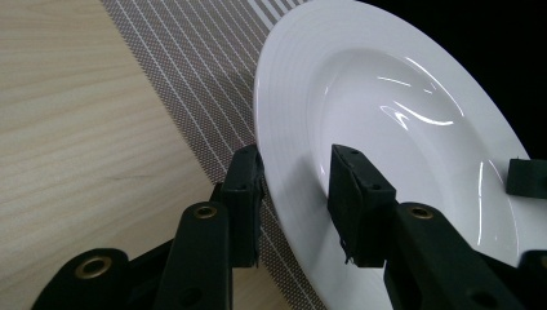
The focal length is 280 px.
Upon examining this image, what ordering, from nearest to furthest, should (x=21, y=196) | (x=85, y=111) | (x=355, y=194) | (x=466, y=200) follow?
(x=355, y=194)
(x=21, y=196)
(x=85, y=111)
(x=466, y=200)

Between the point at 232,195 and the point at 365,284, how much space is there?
0.06m

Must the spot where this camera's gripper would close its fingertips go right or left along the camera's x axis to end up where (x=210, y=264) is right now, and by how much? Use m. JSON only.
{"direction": "left", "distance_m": 0.022}

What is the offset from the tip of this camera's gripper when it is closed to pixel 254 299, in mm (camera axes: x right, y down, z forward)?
(-20, 76, 48)

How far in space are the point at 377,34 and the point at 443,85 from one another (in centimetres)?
6.3

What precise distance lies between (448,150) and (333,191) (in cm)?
14.8

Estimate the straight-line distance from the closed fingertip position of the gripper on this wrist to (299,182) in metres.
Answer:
0.01

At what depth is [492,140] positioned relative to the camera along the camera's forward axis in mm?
200

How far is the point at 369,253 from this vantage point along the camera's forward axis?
0.08 metres

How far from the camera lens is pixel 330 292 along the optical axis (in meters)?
0.09

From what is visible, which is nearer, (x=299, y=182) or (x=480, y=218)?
(x=299, y=182)

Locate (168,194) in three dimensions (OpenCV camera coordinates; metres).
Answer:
(-0.063, 0.023, 0.167)

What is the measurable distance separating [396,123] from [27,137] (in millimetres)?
222

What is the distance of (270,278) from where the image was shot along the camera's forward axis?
172 mm

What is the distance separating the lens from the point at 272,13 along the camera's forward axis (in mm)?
322

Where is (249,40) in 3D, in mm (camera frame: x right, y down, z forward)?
(-24, -113, 276)

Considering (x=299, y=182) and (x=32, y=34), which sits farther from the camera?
(x=32, y=34)

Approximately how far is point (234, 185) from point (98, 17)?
0.21 meters

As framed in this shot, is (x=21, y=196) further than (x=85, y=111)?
No

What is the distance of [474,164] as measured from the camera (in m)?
0.20

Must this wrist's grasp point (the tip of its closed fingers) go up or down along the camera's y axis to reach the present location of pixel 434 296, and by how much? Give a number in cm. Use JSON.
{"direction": "down", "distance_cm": 1.8}

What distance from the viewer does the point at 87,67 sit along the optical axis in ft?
0.60

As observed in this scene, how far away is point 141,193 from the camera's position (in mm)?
160

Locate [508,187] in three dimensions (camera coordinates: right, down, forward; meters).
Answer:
(0.154, 0.021, 0.182)

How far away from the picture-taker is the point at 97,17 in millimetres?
205

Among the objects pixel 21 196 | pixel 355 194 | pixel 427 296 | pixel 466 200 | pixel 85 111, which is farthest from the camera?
pixel 466 200

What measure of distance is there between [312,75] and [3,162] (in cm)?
16.0
